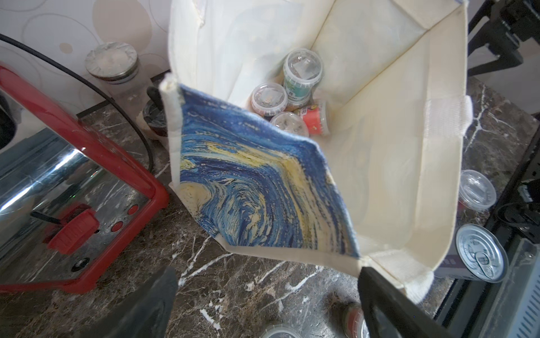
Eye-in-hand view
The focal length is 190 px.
### tool tip to the can near 475,259, distance please
14.1in

